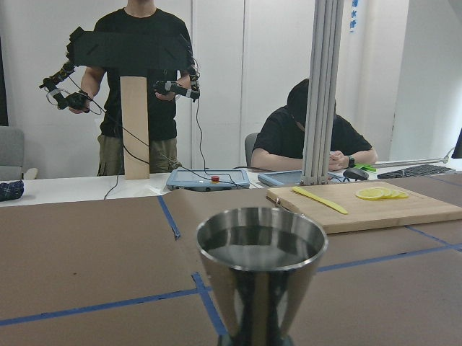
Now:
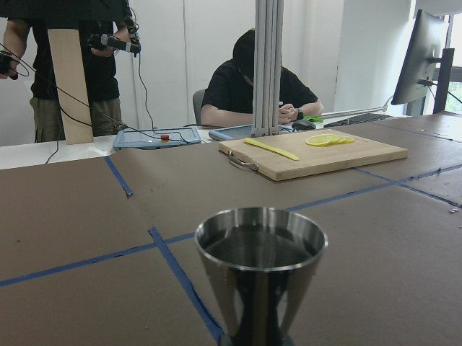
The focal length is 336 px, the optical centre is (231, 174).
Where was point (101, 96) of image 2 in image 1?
[160, 136]
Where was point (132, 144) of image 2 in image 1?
[184, 183]
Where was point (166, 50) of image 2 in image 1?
[223, 94]
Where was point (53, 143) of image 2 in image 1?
[113, 177]
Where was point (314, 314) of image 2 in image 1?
out of view
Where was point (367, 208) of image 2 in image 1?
[418, 273]
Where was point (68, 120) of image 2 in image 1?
[129, 157]
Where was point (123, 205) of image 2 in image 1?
[170, 247]
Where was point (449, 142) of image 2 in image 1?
out of view
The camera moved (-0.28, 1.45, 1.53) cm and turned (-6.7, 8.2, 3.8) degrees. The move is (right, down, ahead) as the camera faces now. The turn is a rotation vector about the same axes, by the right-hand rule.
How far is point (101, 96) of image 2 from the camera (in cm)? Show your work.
Match in image 1: (160, 136)
Lens distortion: small
Without the rotation = (160, 136) rotated by (6.7, -8.2, -3.8) degrees = (102, 100)
Parallax in y = 100 - 96 = 4 px, too small to triangulate
Depth ~ 154.7 cm
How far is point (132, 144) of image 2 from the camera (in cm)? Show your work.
Match in image 1: (184, 183)
Lens distortion: small
Without the rotation = (184, 183) rotated by (6.7, -8.2, -3.8) degrees = (133, 148)
Parallax in y = 148 - 144 = 4 px, too small to triangulate
Depth ~ 111.3 cm
